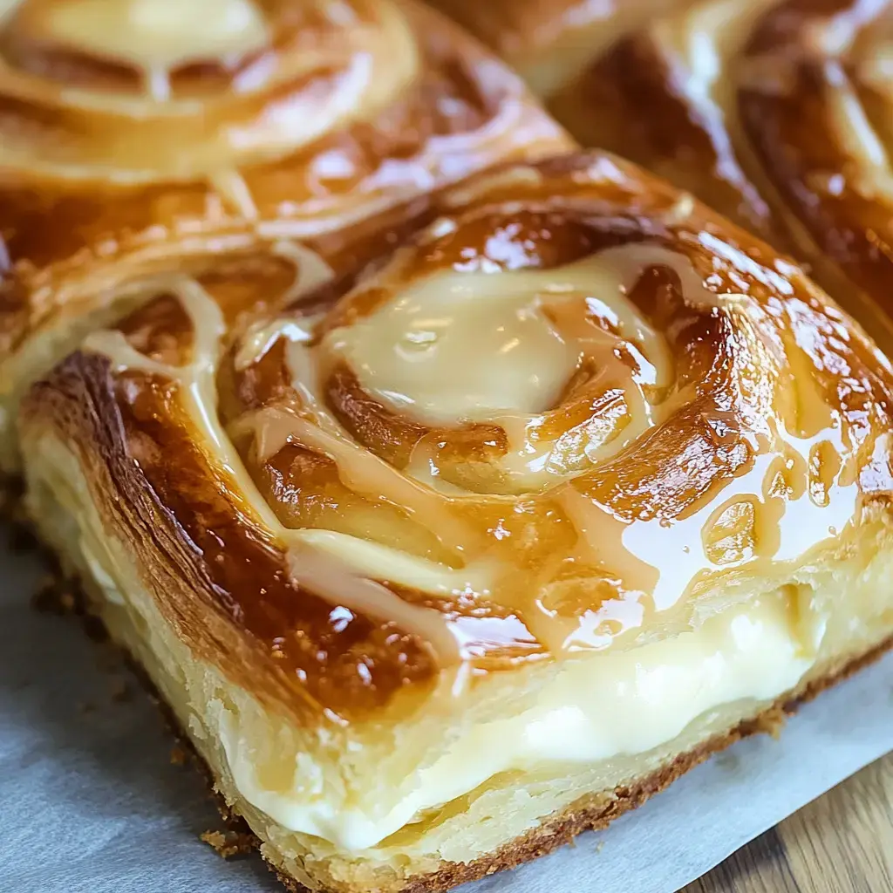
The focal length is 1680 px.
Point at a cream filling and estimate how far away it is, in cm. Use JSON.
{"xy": [555, 723], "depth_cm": 19.2}
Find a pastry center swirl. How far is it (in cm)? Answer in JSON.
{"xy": [468, 345], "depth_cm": 20.5}
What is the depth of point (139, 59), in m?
0.24
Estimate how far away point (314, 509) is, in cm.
19.1
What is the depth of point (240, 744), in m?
0.19
